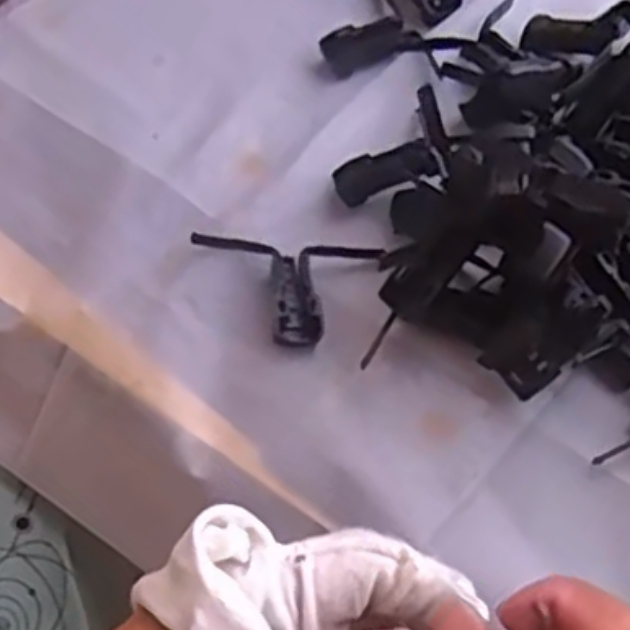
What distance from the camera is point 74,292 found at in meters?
0.429

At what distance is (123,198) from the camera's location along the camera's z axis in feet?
1.499

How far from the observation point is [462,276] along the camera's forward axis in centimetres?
40.4

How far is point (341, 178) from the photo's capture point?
0.457 meters

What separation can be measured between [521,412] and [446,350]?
4.2cm

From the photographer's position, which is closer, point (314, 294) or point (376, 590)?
point (376, 590)

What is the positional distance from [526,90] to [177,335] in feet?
0.641

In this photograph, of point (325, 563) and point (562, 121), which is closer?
point (325, 563)

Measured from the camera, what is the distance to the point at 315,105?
493 millimetres

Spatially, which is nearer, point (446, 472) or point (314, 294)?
point (446, 472)

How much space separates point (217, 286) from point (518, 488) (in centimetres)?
15.6

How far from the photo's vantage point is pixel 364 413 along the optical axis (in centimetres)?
39.6

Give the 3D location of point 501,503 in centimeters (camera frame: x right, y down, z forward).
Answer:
(7.4, 7.4, 36.9)

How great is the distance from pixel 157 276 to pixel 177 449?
7.9cm

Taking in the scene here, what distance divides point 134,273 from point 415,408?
0.136 m

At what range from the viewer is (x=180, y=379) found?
0.403 meters

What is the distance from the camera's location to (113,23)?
537 mm

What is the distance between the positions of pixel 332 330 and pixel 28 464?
0.496 ft

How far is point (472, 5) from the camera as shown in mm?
520

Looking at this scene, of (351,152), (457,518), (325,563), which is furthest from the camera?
(351,152)

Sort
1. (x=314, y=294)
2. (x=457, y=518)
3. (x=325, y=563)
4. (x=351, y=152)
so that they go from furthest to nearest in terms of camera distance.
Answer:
(x=351, y=152) → (x=314, y=294) → (x=457, y=518) → (x=325, y=563)

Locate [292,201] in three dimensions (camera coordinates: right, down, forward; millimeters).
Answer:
(-10, -50, 451)

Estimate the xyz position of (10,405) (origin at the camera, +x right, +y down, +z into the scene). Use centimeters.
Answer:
(-13.7, 4.2, 43.5)
